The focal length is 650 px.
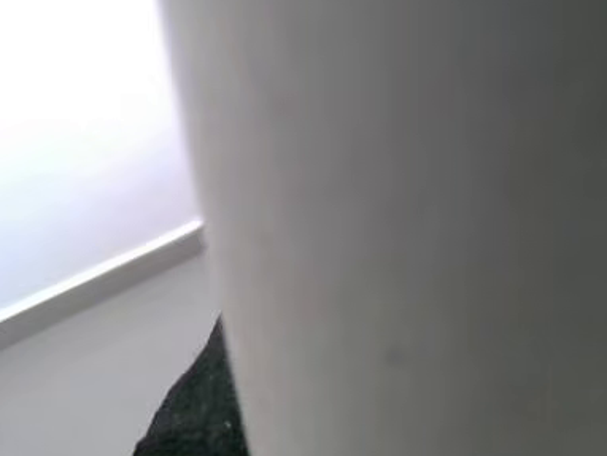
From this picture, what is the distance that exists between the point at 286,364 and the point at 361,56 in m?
0.027

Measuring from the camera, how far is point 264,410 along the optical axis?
0.063 metres

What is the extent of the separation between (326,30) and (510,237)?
0.065 feet

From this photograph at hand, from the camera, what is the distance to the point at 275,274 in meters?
0.050

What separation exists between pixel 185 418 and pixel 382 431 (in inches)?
1.12

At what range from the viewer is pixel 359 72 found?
0.043 meters

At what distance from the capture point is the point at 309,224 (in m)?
0.047

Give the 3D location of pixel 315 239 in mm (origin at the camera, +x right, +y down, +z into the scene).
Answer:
(1, 1, 48)

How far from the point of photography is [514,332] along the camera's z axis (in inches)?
1.88

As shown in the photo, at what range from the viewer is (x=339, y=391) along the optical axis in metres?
0.054

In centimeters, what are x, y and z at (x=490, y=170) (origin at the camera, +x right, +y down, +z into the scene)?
(1.3, -0.4, 4.3)

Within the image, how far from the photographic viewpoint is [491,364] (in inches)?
1.91

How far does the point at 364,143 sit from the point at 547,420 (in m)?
0.027

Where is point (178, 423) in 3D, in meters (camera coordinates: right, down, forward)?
(-0.013, 0.021, 0.074)

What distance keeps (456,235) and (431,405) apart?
15 millimetres

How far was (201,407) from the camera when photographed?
2.95 inches

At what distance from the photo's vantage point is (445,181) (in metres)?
0.044
